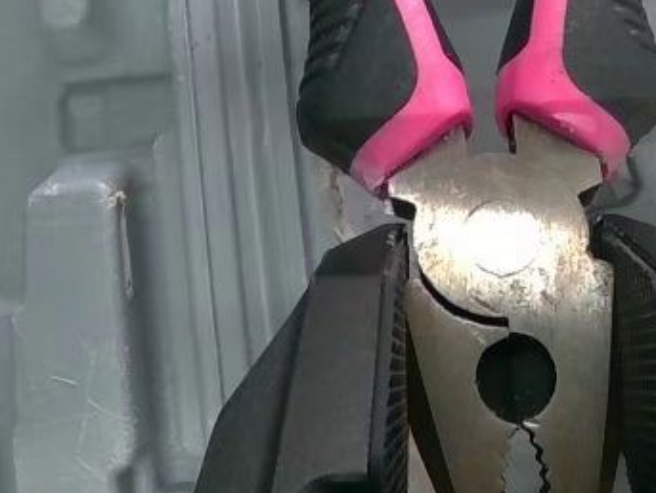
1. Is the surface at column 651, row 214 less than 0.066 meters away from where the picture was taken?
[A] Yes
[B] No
[B]
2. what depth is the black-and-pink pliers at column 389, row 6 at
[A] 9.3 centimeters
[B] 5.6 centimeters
[A]
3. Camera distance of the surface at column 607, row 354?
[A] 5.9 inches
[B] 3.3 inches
[B]
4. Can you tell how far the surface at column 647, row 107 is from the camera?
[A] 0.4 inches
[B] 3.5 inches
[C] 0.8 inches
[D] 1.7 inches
[B]
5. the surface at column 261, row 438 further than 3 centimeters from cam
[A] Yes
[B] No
[A]
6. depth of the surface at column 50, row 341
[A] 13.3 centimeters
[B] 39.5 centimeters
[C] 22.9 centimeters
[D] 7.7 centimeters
[A]
